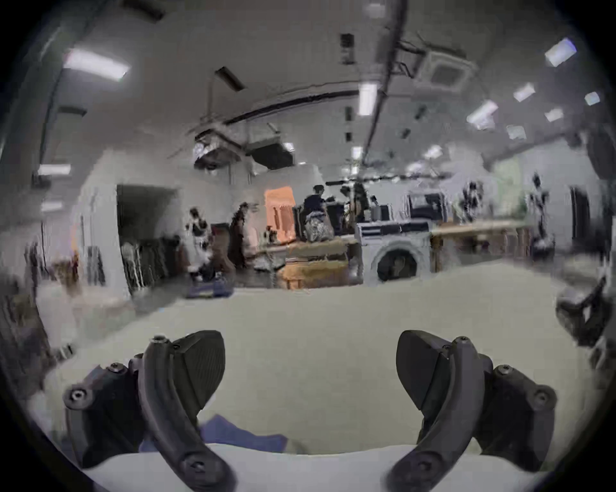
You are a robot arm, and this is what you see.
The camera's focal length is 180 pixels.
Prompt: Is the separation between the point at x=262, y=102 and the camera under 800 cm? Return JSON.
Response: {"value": true}

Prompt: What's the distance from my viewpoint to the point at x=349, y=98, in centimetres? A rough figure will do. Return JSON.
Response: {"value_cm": 493}

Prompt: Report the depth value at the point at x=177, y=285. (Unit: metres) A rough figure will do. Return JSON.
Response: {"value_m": 3.27}

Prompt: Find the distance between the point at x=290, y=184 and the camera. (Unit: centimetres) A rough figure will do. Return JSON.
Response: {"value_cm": 629}

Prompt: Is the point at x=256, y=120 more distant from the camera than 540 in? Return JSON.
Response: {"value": false}

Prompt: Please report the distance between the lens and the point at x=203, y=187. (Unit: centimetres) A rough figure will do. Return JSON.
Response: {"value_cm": 489}

